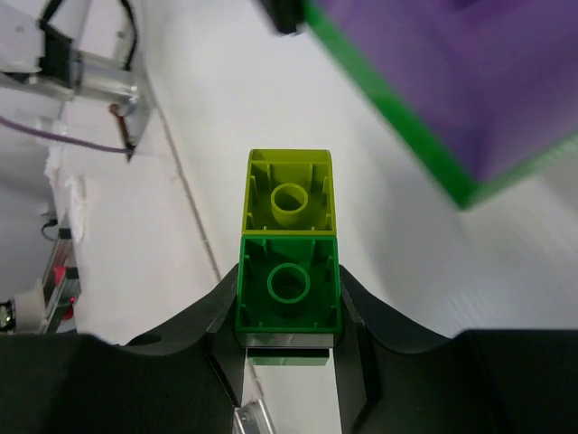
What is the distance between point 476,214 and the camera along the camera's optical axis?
0.682ft

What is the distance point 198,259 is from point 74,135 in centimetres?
62.2

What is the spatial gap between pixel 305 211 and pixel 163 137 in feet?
1.40

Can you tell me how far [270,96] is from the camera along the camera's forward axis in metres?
0.34

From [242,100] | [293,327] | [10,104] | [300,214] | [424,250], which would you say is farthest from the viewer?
[10,104]

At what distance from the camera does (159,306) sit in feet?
1.67

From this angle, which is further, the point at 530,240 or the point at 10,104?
the point at 10,104

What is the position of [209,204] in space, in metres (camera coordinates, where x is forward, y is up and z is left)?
(0.418, 0.020, 0.102)

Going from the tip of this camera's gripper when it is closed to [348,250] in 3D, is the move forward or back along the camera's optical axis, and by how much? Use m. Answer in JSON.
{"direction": "forward", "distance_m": 0.125}

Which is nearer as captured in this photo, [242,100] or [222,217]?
[242,100]

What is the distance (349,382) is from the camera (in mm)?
94

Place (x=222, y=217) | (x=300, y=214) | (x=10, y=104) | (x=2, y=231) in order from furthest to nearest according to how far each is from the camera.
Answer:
(x=2, y=231), (x=10, y=104), (x=222, y=217), (x=300, y=214)

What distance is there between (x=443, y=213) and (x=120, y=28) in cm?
62.5

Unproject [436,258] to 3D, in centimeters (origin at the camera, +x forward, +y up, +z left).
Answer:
(22.5, -2.3, -9.0)

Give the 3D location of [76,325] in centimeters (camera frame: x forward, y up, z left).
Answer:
(85.2, -25.1, 53.1)

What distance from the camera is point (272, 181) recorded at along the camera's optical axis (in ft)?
0.46

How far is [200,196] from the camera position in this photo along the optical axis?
43.1cm

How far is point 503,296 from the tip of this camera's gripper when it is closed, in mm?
131

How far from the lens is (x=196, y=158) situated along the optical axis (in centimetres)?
43.8

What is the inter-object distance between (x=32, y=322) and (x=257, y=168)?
1.14 m

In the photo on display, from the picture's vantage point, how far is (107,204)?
2.186 ft

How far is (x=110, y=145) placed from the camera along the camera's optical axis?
25.42 inches

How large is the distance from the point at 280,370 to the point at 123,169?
0.45 metres

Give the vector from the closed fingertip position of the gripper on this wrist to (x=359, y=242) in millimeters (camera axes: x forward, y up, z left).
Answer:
(118, 6, -51)

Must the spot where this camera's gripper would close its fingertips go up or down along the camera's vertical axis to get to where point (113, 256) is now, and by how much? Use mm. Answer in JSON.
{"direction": "down", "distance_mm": 42}

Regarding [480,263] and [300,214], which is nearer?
[300,214]

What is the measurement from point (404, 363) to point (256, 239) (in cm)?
7.3
